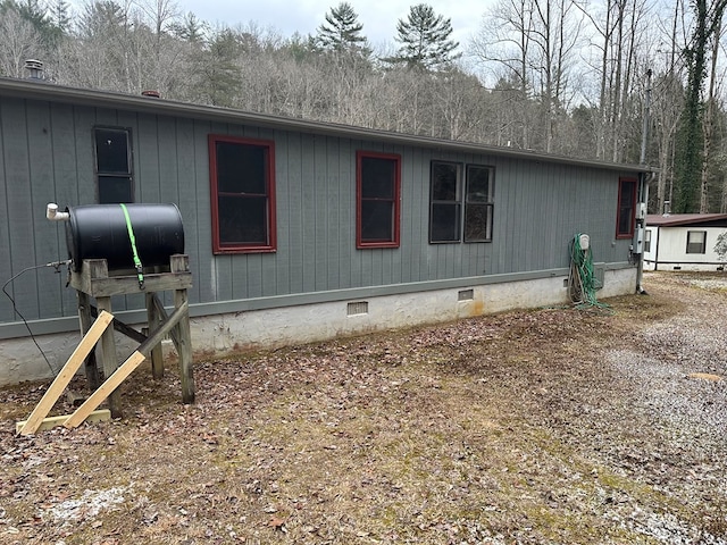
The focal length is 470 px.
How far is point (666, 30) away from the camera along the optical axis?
2144cm

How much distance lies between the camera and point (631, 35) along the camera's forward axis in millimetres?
21156

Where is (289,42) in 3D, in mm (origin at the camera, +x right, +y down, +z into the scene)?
(-3923, -12128, 24891)

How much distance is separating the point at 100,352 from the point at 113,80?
1619 centimetres

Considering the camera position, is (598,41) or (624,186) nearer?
(624,186)

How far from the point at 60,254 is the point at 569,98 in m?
23.8

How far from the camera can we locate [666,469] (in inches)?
117

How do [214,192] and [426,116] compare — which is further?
[426,116]

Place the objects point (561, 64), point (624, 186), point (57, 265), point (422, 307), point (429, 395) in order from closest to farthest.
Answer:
point (57, 265) → point (429, 395) → point (422, 307) → point (624, 186) → point (561, 64)

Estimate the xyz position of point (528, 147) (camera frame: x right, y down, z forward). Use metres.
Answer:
(7.87, -5.97, 22.47)

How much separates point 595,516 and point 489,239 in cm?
531

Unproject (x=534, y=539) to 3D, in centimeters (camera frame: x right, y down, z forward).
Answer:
(83, 130, 229)

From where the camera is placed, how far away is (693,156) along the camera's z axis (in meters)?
19.9

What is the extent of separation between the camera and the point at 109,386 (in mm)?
3336

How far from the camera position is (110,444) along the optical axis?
10.3 feet

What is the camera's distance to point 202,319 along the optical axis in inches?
195

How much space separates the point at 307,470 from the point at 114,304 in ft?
8.88

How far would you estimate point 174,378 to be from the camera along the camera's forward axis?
446cm

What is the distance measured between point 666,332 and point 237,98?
18.6 m

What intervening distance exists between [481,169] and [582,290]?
323 cm

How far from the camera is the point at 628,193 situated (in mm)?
9531

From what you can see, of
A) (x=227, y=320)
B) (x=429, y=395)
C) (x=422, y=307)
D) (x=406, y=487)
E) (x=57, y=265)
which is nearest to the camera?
(x=406, y=487)

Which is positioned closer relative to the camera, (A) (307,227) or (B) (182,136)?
(B) (182,136)
